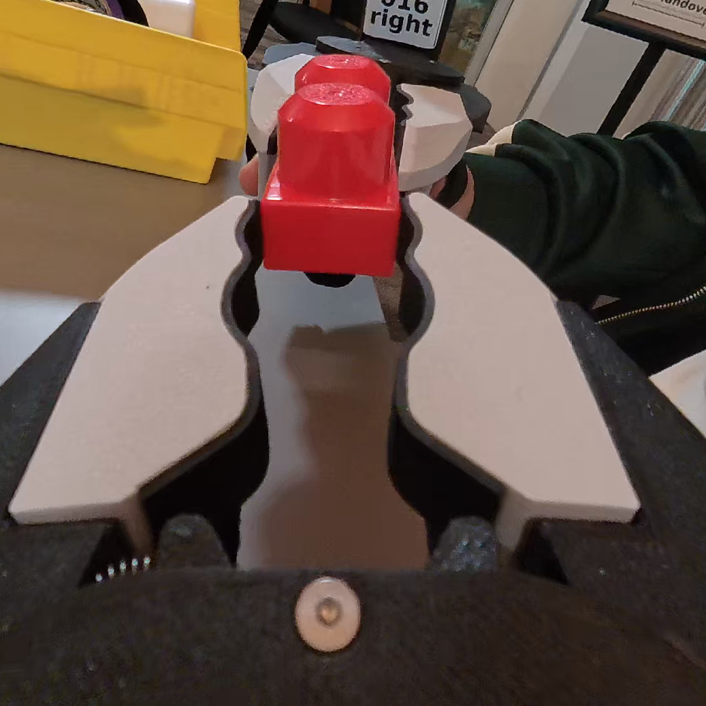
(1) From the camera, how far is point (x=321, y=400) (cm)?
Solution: 27.2 cm
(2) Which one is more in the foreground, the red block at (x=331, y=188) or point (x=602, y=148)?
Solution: The red block at (x=331, y=188)
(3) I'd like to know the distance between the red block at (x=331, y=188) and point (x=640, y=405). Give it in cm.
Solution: 7.2 cm
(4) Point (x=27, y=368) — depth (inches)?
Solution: 3.2 in
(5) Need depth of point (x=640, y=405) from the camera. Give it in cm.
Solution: 7.9 cm
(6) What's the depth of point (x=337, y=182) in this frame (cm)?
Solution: 11.6 cm
